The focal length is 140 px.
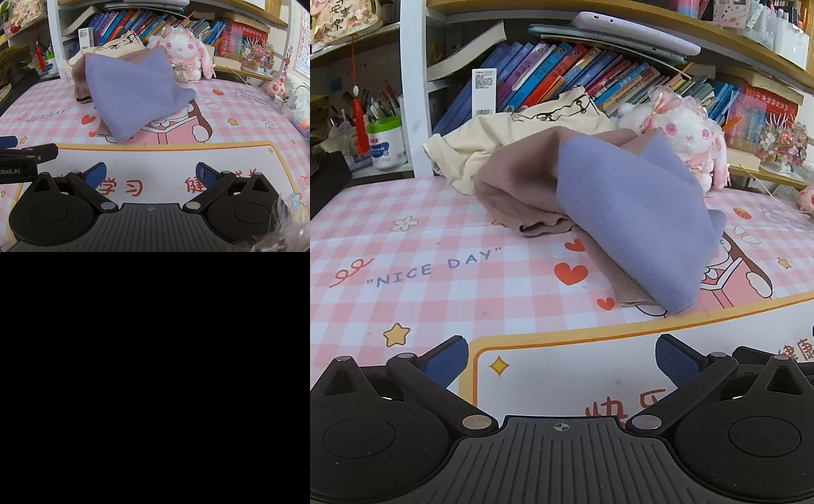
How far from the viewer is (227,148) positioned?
23.4cm

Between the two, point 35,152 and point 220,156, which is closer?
point 35,152

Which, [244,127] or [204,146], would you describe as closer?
[204,146]

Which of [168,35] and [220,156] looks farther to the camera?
[168,35]

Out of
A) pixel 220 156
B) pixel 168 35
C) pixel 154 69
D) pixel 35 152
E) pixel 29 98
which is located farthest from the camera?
pixel 29 98

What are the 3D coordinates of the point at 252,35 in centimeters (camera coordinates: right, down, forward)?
(42.4, -38.5, 38.7)

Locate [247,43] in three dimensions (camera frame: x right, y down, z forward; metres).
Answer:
(0.393, -0.346, 0.408)

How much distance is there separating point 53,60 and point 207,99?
2.131 feet

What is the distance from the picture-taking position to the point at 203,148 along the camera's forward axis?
0.24 metres

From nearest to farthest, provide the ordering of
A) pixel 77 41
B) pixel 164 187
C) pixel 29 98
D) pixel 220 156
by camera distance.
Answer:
pixel 164 187, pixel 220 156, pixel 29 98, pixel 77 41

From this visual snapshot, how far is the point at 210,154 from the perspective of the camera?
0.23 metres

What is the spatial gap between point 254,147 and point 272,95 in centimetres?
33.7

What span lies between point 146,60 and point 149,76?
0.09 metres

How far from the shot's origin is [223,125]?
11.04 inches

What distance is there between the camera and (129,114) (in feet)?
0.79

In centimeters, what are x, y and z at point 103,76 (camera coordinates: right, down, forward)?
(-8.8, -10.0, 25.2)

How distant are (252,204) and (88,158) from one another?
0.23 m

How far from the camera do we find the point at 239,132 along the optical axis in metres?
0.26

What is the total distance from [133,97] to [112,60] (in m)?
0.09

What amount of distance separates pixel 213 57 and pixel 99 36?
1.488ft

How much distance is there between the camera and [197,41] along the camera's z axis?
1.159 ft

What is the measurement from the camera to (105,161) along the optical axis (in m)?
0.21

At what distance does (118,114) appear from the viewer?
0.778ft
